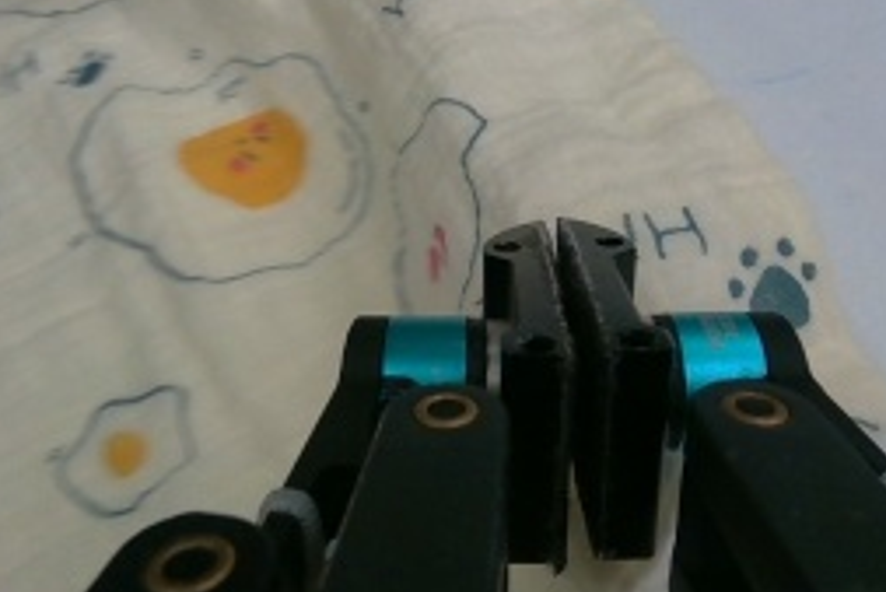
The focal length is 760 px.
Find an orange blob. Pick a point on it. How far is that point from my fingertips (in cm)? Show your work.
Where the fingertips would meet: at (531, 303), depth ≈ 11.2 cm
Orange blob: at (243, 159), depth ≈ 20.5 cm
Ahead = object depth - fingertip depth = 20.5 - 11.2 = 9.3 cm
Right of the fingertips ≈ -7.0 cm
Down from the fingertips ≈ -3.3 cm
Total distance = sqrt(ahead^2 + right^2 + down^2) = sqrt(9.3^2 + (-7.0)^2 + (-3.3)^2) = 12.1 cm
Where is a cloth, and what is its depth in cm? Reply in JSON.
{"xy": [187, 152], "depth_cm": 20.8}
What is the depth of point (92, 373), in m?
0.173
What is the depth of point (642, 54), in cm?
19.0
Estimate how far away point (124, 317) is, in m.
0.181
